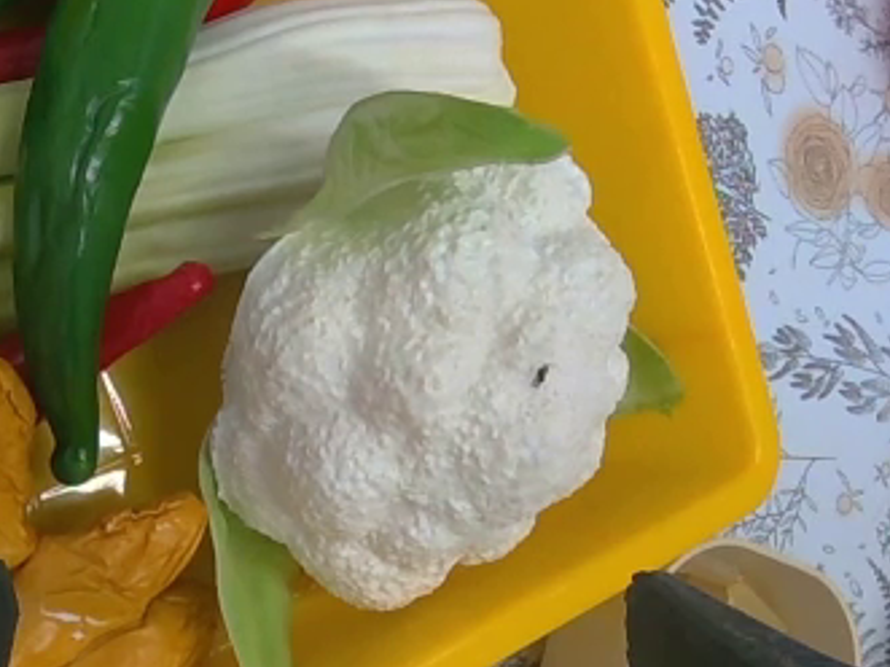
The cauliflower @ (428, 364) is located 3.0 inches from the end effector's fingertips.
